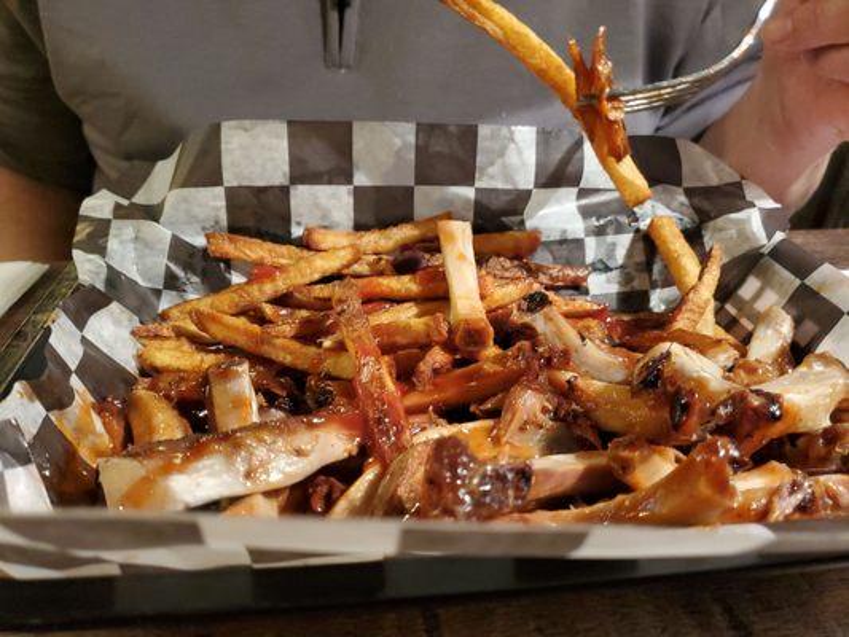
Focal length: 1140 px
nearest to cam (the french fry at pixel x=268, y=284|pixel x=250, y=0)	the french fry at pixel x=268, y=284
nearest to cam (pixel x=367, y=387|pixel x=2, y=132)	pixel x=367, y=387
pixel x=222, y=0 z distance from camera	44.9 centimeters
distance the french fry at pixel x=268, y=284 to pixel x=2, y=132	19.4 centimeters
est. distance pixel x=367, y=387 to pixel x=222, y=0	19.6 centimeters
